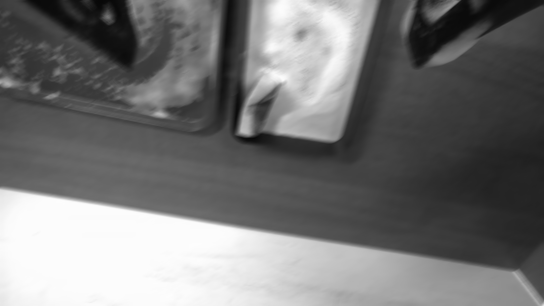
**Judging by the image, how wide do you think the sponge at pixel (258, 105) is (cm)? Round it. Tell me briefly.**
Around 4 cm across.

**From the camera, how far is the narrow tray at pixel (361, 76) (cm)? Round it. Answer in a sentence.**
I'd estimate 41 cm.

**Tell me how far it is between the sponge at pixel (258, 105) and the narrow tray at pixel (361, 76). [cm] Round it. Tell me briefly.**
About 16 cm apart.

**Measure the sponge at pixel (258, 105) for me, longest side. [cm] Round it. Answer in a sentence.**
I make the sponge at pixel (258, 105) about 10 cm.

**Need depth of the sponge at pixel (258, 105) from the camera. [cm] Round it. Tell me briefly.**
41 cm.

